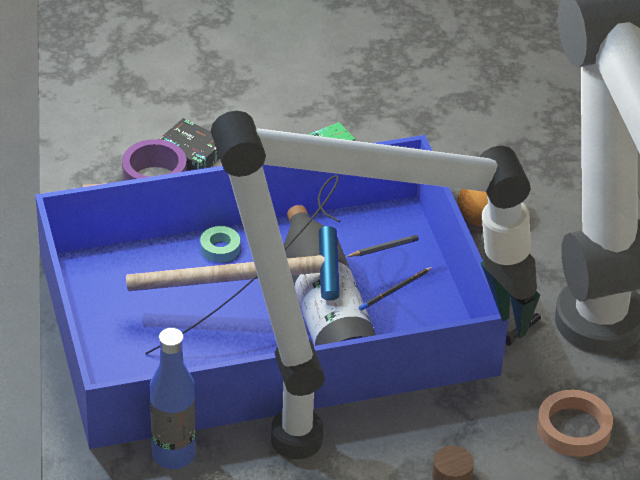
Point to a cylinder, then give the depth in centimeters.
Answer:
[452,464], 296.7 centimeters

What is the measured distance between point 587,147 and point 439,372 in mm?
381

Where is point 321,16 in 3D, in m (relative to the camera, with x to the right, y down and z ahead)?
(0.003, -0.383, 3.727)

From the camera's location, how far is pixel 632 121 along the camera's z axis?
2.860 m

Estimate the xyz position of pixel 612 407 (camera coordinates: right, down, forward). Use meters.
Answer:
(0.416, 0.238, 3.094)

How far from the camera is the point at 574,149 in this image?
349.7 centimetres

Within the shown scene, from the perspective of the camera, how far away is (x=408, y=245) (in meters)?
3.318

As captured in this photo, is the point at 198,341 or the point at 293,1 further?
the point at 293,1

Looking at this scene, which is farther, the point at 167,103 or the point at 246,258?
the point at 167,103

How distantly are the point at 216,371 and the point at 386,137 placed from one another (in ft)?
2.243

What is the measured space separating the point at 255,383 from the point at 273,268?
0.301m

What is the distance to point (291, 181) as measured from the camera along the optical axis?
3.308m

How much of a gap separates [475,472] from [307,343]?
318 mm

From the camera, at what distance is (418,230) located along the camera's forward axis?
10.968 ft

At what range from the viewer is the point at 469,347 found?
3.072m

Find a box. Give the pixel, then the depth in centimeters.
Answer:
(193, 144), 343.2 centimeters

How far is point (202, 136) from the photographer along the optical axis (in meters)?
3.447

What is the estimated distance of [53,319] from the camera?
3.185 meters
